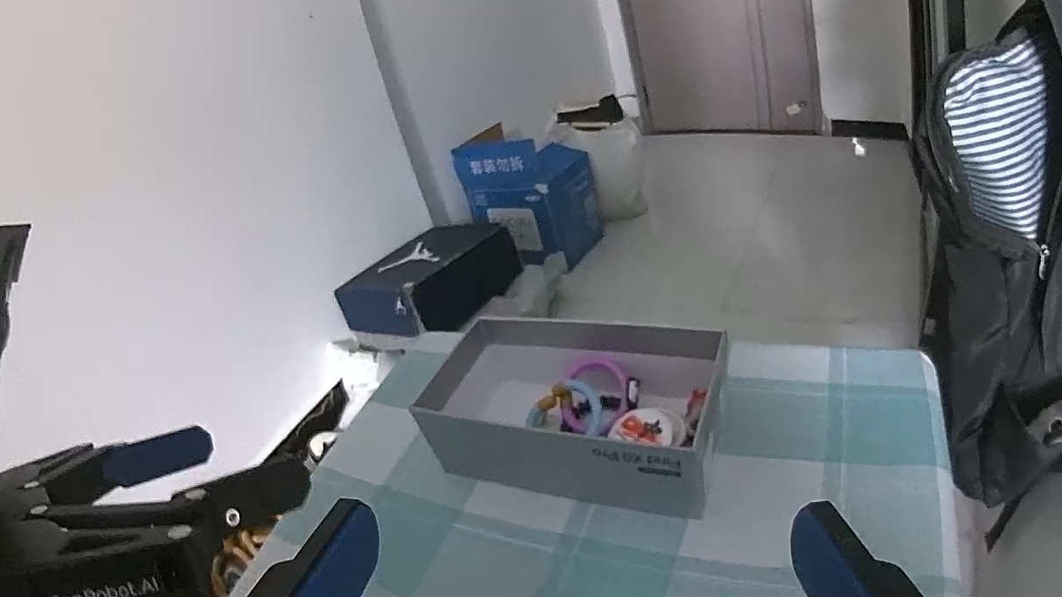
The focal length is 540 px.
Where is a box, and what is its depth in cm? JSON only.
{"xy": [469, 435], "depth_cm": 31.2}
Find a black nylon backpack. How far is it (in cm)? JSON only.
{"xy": [1030, 321], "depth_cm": 28.9}
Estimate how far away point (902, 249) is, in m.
1.212
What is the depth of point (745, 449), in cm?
32.0
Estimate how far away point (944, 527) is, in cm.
23.5
